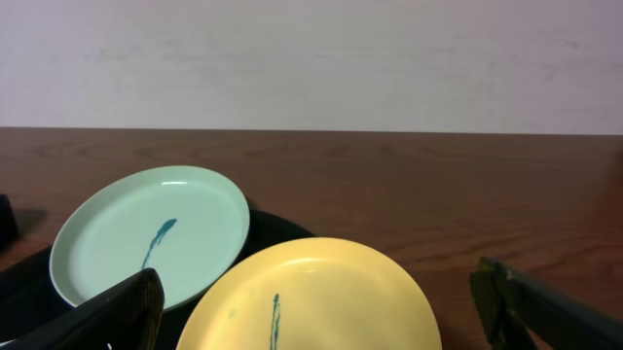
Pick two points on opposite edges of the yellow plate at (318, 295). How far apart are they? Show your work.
Real span ≈ 17.4 cm
Edges: (206, 294), (422, 294)
Apparent span = 422 - 206 = 216 px
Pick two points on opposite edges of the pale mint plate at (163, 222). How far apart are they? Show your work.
Real span ≈ 18.0 cm
Edges: (60, 233), (244, 241)
Apparent span = √((244 - 60)² + (241 - 233)²) = 184 px
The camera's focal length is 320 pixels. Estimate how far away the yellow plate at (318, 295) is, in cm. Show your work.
Depth = focal length · real span / apparent span = 320 · 17.4 / 216 = 25.8 cm
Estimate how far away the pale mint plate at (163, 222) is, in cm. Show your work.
Depth = focal length · real span / apparent span = 320 · 18.0 / 184 = 31.3 cm
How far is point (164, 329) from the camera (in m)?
0.257
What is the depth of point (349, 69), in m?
0.556
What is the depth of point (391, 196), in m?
0.422
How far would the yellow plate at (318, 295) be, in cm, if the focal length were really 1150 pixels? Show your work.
Depth = focal length · real span / apparent span = 1150 · 17.4 / 216 = 92.6 cm
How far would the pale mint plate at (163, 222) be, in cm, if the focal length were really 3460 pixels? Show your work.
Depth = focal length · real span / apparent span = 3460 · 18.0 / 184 = 338.5 cm
